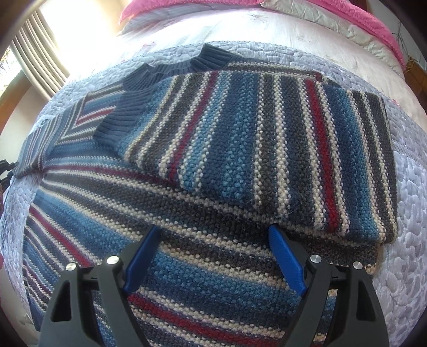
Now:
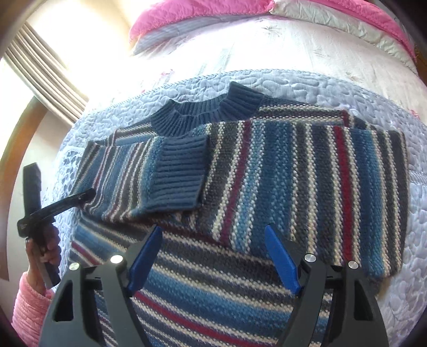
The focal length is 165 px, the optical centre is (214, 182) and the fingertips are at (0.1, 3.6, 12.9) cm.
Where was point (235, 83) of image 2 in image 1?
[209, 44]
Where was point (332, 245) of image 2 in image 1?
[310, 191]
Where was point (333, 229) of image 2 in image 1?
[309, 172]
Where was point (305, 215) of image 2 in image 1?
[272, 151]
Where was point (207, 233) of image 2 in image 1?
[153, 169]
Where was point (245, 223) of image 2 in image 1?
[198, 156]
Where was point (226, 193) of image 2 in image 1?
[181, 129]
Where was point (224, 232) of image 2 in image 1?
[173, 166]
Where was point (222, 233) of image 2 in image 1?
[170, 166]
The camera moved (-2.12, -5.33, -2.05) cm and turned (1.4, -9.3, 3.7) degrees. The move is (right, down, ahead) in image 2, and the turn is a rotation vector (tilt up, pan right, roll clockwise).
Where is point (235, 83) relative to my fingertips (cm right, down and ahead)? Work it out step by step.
In image 1: (209, 44)
Lens distortion: too large to triangulate
Depth by eye ≈ 19.9 cm
Right of the camera ≈ 3.0 cm
Down from the camera ≈ -13.9 cm
Offset = (right, down, depth) − fingertips = (3.0, -13.9, 19.9) − (0.1, 3.6, 12.9) = (2.9, -17.5, 7.0) cm
Between the fingers? no
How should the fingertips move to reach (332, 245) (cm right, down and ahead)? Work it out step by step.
In image 1: (310, 191)
Lens distortion: too large to triangulate
Depth by eye ≈ 11.0 cm
Right of the camera ≈ 10.6 cm
Down from the camera ≈ 5.7 cm
Offset = (right, down, depth) − fingertips = (10.6, 5.7, 11.0) − (0.1, 3.6, 12.9) = (10.5, 2.1, -1.9) cm
Between the fingers? no
